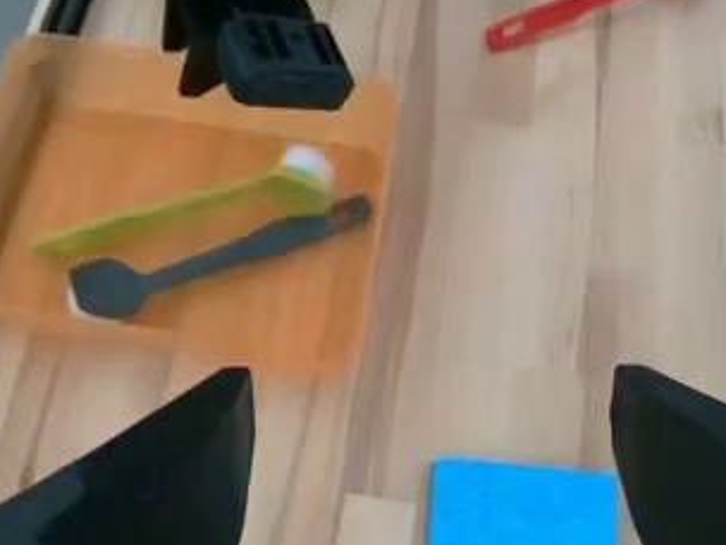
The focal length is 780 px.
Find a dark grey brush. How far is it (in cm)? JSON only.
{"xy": [111, 288], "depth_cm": 46.3}
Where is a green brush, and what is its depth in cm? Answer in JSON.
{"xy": [297, 182], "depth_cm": 49.4}
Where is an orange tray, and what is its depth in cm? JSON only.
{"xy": [89, 144], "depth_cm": 53.7}
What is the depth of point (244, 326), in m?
0.488
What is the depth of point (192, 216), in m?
0.516
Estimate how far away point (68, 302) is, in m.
0.453
